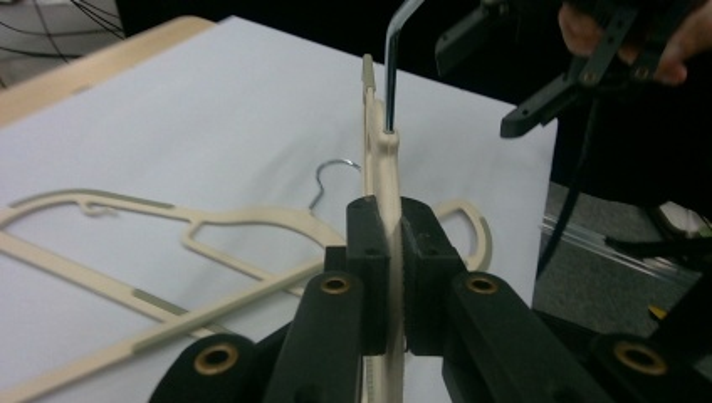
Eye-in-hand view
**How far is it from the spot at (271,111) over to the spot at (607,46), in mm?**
about 317 mm

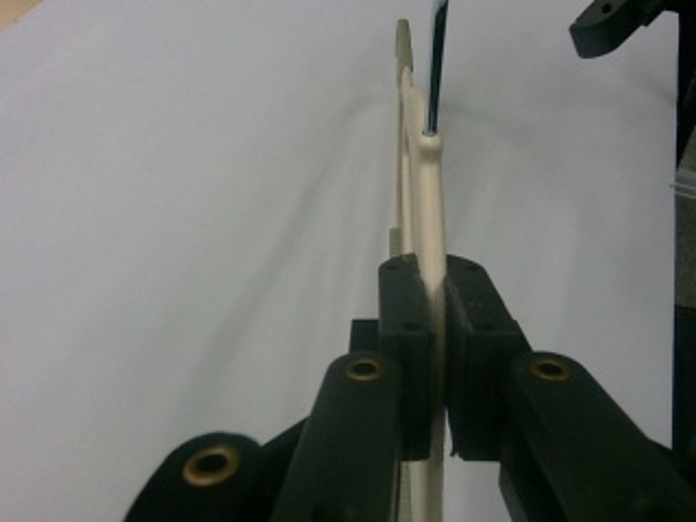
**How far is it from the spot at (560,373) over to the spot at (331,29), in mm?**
about 367 mm

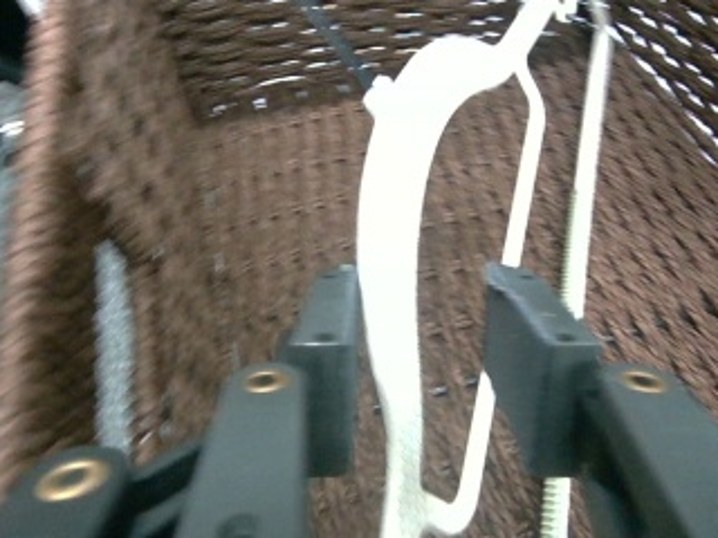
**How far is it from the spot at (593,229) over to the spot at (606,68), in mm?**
about 113 mm

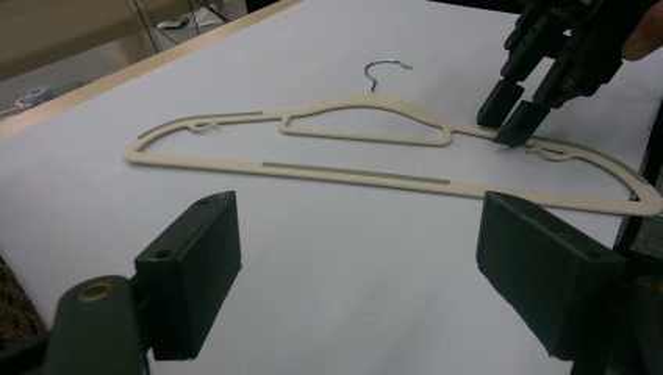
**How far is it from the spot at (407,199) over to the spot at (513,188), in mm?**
about 80 mm

